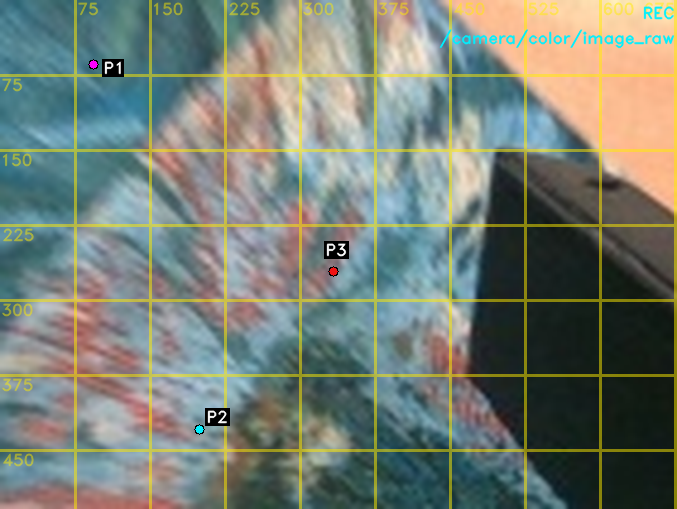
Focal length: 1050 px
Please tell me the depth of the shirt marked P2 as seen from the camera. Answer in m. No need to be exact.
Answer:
0.12
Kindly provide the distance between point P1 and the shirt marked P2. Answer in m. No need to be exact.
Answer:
0.05
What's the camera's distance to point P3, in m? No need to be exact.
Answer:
0.13
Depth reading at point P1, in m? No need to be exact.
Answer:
0.13
